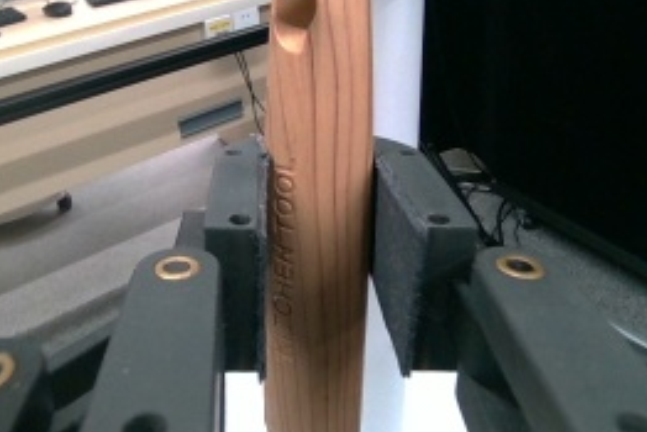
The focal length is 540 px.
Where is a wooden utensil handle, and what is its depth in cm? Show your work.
Pixel: (322, 164)
Edge pixels: (270, 155), (371, 155)
Span in the image = 371 − 270 = 101 px
Real span ≈ 1.7 cm
Distance = focal length × real span / span in the image = 540 × 1.7 / 101 = 9.1 cm
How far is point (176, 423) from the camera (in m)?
0.047
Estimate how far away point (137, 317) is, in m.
0.061
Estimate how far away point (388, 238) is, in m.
0.088
